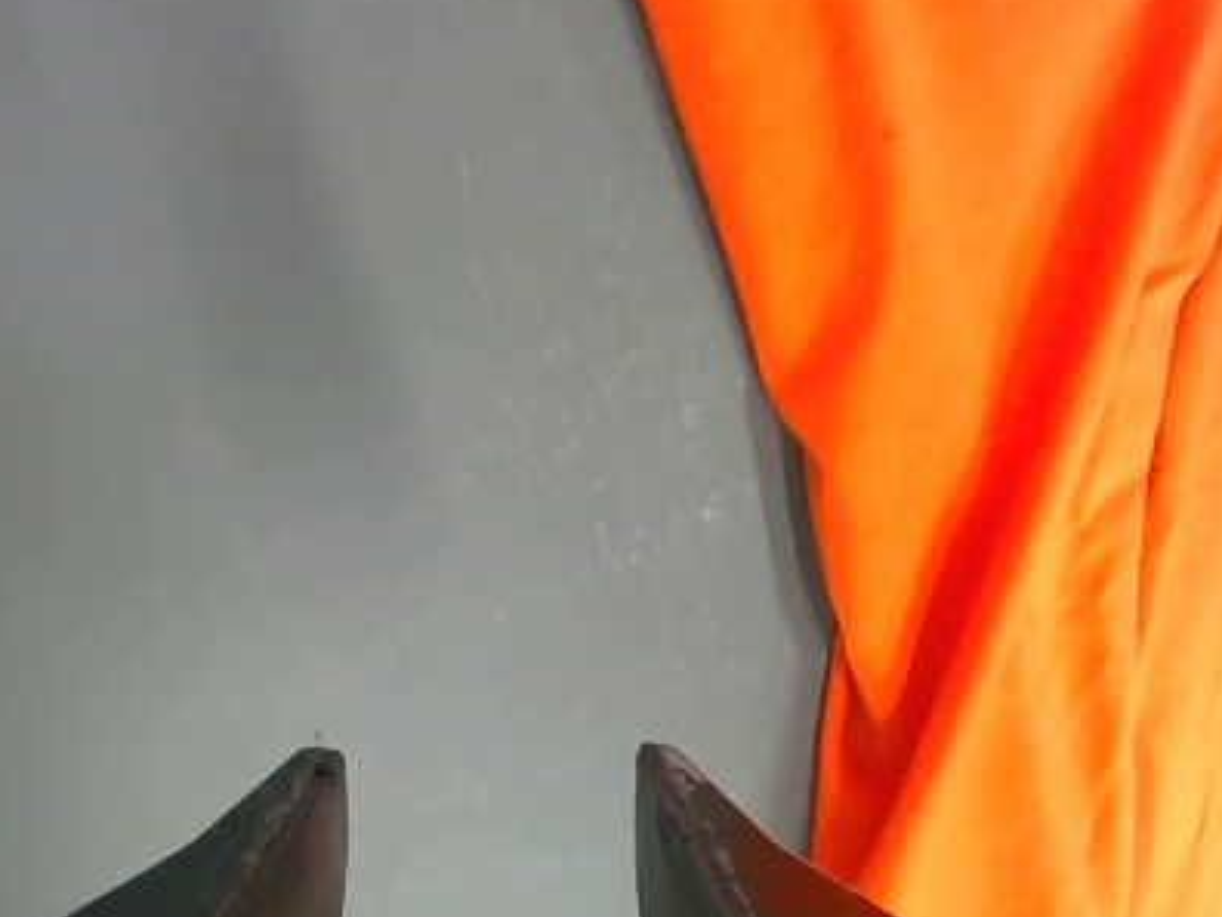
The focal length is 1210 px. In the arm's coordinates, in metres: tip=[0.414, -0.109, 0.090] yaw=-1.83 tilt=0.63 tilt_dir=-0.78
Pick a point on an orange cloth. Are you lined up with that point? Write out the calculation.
Orange cloth: pixel (1075, 165)
Going straight down, the gripper lands at: (352, 607)
Error right in the image ≈ 0.126 m
Error up in the image ≈ 0.073 m
Image right, in the arm's axes = (cos(yaw), sin(yaw)) = (cos(-1.83), sin(-1.83)) = (-0.256, -0.967)
Image up, in the arm's axes = (-sin(yaw), cos(yaw)) = (0.967, -0.256)
Move = error right * image right + error up * image up = 0.126 * (-0.256, -0.967) + 0.073 * (0.967, -0.256) = (0.038, -0.141) m
Target = tip + move = (0.414, -0.109) + (0.038, -0.141) = (0.452, -0.250) m
Length of the move = sqrt(0.038^2 + (-0.141)^2) = 0.146 m
Lined up (within 0.02 m)? 0.146 >= 0.02, so no
